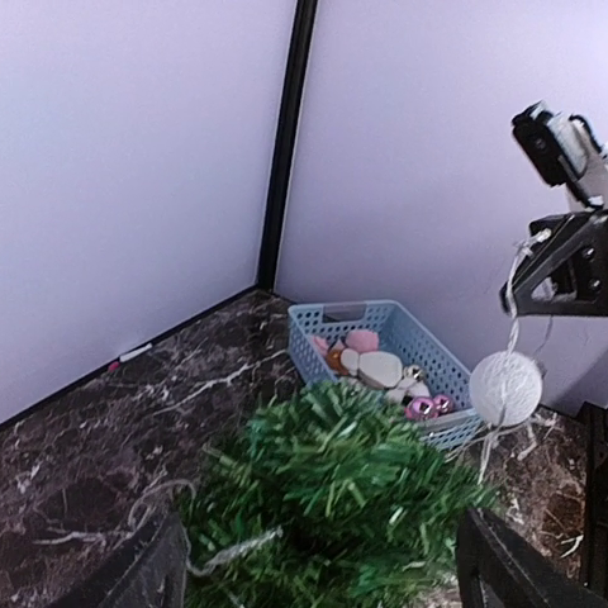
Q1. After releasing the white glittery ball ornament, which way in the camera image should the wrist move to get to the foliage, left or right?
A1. Left

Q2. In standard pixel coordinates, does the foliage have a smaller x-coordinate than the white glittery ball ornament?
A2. Yes

